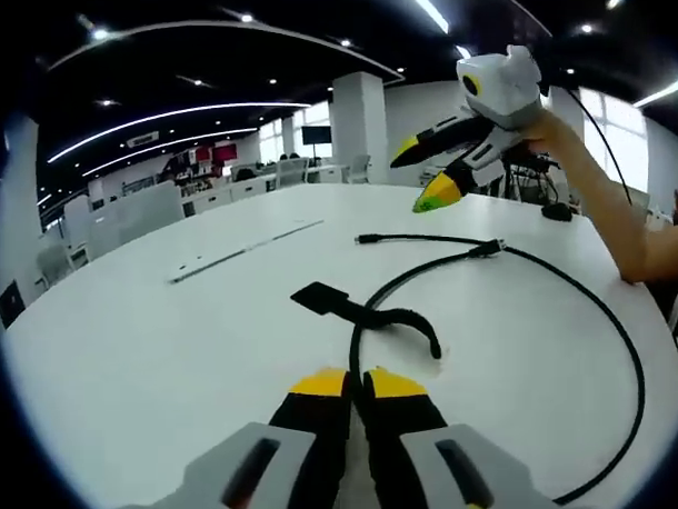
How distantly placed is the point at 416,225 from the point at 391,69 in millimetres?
4782

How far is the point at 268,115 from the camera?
5.299m

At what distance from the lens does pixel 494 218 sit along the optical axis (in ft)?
1.251

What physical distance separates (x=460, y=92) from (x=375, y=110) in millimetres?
1784

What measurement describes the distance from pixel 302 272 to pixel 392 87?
5.507 m

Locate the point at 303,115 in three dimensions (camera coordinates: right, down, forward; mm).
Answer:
(-953, -3601, 5282)

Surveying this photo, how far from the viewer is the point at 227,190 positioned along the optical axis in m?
2.078

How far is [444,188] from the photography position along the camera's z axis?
0.194 metres

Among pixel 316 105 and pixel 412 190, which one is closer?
pixel 412 190

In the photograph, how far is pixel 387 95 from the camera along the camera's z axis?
4.274m

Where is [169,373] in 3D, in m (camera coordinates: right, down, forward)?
(-0.129, 0.088, 0.125)

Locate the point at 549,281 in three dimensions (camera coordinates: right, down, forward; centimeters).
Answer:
(22.4, 2.8, 17.5)

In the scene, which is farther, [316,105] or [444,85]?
[316,105]

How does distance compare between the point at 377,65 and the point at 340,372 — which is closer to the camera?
the point at 340,372

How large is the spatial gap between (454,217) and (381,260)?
0.227m

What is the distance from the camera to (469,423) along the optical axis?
0.082 metres

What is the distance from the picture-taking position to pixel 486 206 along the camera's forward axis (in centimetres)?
47.3

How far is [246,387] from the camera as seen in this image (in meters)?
0.121

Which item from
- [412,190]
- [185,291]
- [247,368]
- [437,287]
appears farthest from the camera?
[412,190]

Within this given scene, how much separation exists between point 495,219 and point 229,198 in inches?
89.09

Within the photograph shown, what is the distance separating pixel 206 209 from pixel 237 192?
37.5 cm

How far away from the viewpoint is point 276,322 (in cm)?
18.0

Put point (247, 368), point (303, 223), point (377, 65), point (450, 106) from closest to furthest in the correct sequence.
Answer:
point (247, 368) → point (303, 223) → point (377, 65) → point (450, 106)
